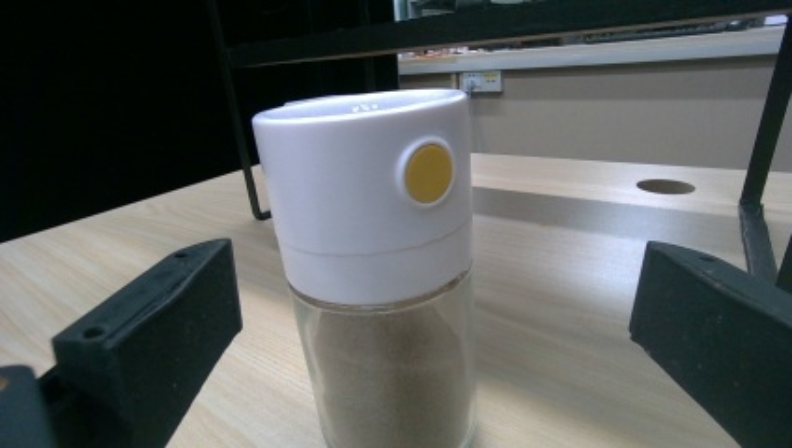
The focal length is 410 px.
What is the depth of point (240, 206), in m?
0.480
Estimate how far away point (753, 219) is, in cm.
32.4
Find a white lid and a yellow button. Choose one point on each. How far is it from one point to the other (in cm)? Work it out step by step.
White lid: at (365, 154), depth ≈ 8.6 cm
Yellow button: at (430, 168), depth ≈ 9.2 cm
Offset across the image ≈ 1.4 cm
Depth offset = 9.2 − 8.6 = 0.6 cm
Total distance = √(offset across the image² + depth offset²) = √(1.4² + 0.6²) = 1.5 cm
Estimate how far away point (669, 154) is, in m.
1.455
